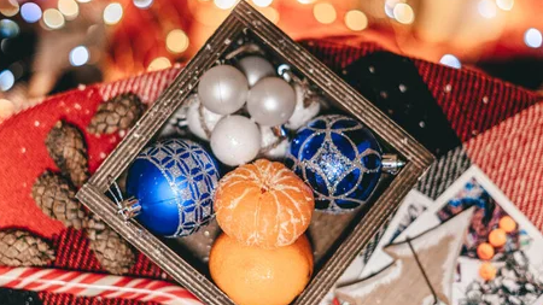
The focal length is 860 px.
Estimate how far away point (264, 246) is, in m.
0.51
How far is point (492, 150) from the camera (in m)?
0.60
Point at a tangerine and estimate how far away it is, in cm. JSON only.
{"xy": [261, 271], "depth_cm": 51.8}
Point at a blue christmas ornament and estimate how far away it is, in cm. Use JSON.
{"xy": [173, 187], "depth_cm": 51.8}
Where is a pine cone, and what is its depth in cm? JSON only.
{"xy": [19, 248], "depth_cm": 57.7}
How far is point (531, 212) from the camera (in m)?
0.60
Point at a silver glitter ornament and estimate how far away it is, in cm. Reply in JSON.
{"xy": [235, 140], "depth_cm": 53.5}
